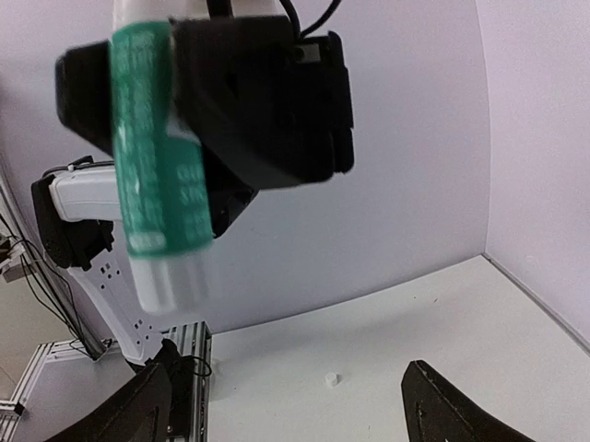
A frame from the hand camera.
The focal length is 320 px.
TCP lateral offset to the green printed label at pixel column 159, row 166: left by 2 cm
